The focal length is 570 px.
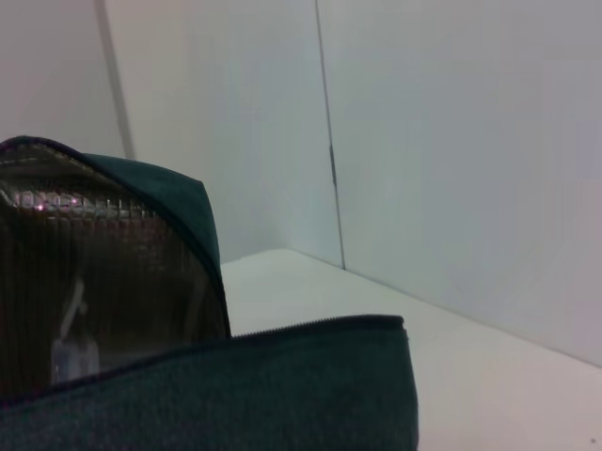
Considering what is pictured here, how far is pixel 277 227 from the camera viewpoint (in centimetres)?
79.1

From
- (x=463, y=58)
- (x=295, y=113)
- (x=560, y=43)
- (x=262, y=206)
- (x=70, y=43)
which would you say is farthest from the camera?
(x=70, y=43)

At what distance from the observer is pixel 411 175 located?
53.6 cm

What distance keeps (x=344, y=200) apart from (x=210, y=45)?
346 mm

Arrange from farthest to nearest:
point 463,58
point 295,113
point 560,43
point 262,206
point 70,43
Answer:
point 70,43
point 262,206
point 295,113
point 463,58
point 560,43

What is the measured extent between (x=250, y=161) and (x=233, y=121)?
0.06m

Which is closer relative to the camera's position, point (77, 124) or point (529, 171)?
point (529, 171)

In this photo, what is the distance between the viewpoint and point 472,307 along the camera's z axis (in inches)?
20.35

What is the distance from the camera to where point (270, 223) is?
0.80 metres

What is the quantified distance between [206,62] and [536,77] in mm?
553

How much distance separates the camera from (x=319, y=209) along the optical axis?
2.245 ft

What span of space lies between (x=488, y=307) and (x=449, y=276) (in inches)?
1.85

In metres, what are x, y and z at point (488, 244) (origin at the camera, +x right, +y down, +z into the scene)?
(0.153, 0.014, 0.482)

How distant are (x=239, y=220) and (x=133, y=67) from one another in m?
0.45

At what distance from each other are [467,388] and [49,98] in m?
1.16

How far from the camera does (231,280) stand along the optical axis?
27.84 inches

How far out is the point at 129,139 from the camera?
126.8 cm

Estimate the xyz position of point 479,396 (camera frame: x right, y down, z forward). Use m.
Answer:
(0.125, 0.123, 0.418)

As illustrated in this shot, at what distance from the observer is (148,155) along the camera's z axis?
116.7 cm

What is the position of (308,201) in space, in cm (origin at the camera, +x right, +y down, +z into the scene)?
(0.2, -3.2, 69.8)

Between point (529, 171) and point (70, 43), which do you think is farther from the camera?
point (70, 43)

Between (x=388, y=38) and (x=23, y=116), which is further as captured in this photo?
(x=23, y=116)

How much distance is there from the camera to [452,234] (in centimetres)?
51.3
